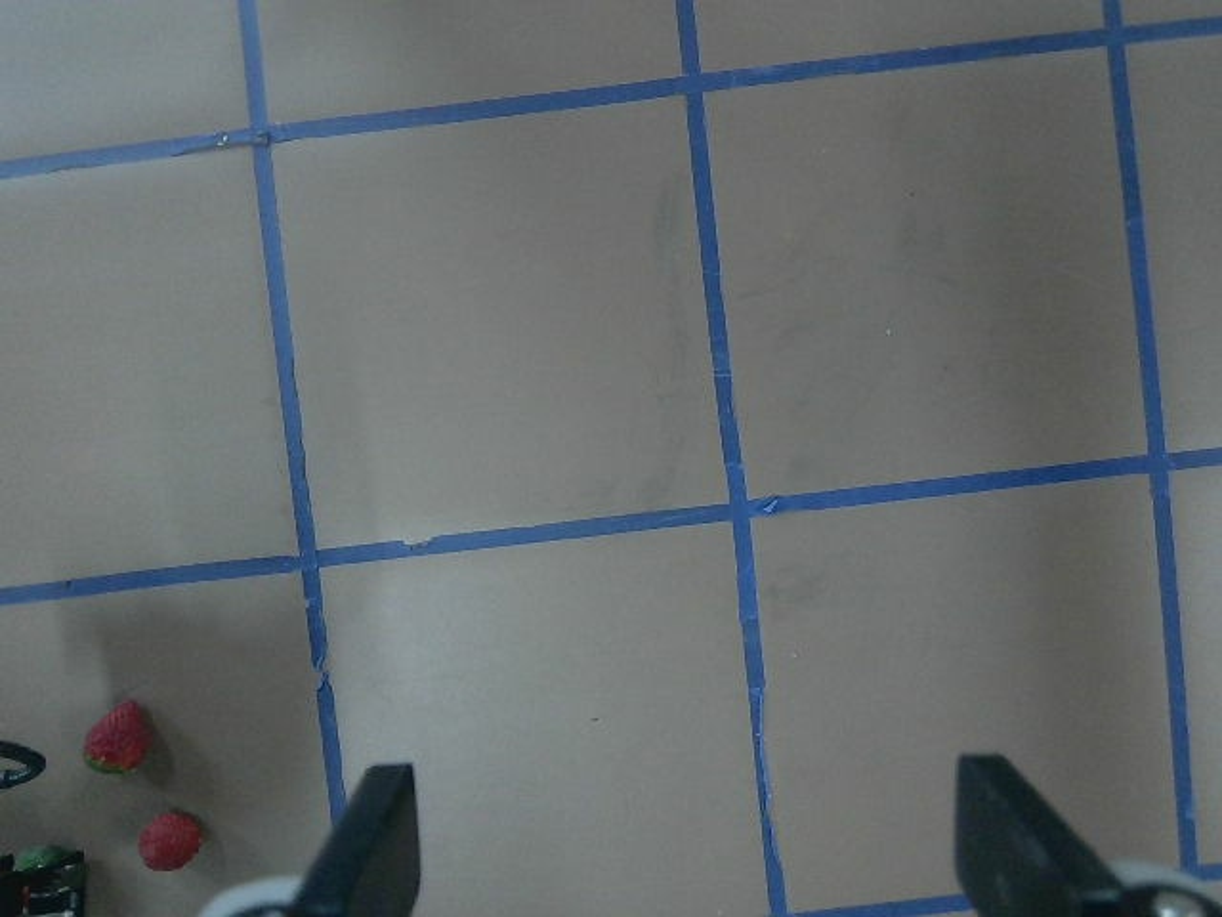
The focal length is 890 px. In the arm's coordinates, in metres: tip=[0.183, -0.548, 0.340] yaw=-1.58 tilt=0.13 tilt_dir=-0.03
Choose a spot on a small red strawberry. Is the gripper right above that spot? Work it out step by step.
Small red strawberry: at (117, 744)
Where the gripper would land: (641, 582)
Gap right in the picture ≈ -0.283 m
Gap up in the picture ≈ -0.080 m
Picture right, in the arm's axes = (cos(yaw), sin(yaw)) = (cos(-1.58), sin(-1.58)) = (-0.009, -1.000)
Picture up, in the arm's axes = (-sin(yaw), cos(yaw)) = (1.000, -0.009)
Move = gap right × picture right + gap up × picture up = -0.283 × (-0.009, -1.000) + (-0.080) × (1.000, -0.009) = (-0.077, 0.284) m
Goal = tip + move = (0.183, -0.548) + (-0.077, 0.284) = (0.106, -0.264) m
Length of the move = √((-0.077)² + 0.284²) = 0.294 m
Lined up (within 0.02 m)? 0.294 ≥ 0.02, so no
